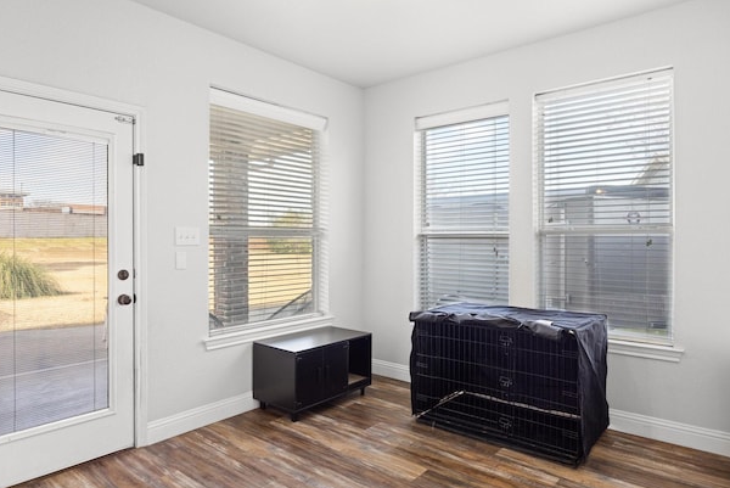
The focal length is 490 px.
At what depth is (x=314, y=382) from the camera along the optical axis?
349 cm

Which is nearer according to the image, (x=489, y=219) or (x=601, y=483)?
(x=601, y=483)

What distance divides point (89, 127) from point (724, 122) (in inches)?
146

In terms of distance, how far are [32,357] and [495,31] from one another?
3457 millimetres

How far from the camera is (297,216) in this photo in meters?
4.12

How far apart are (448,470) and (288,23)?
2.95 m

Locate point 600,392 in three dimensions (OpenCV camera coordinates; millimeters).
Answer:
(1435, 904, 2956)

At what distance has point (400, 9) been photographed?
3.06 metres

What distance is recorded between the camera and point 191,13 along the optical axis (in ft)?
10.3

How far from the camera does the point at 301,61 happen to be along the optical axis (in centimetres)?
394

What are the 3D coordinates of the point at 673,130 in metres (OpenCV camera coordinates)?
(1.94, -0.71, 3.03)

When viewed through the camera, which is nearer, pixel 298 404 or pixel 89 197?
pixel 89 197

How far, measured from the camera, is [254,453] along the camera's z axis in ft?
9.57

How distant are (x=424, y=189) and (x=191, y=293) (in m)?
2.15

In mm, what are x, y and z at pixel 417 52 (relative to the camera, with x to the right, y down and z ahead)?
(412, -1484, 3762)

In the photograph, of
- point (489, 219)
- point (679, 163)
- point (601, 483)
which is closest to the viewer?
point (601, 483)

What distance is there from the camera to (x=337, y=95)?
4.39 metres

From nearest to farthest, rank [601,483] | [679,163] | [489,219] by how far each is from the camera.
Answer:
[601,483] < [679,163] < [489,219]

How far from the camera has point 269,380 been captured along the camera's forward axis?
356 centimetres

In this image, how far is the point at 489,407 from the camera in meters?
3.29

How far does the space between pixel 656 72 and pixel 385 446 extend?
293 centimetres

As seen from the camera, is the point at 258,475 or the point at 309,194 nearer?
the point at 258,475

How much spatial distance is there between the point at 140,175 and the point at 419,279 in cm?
240
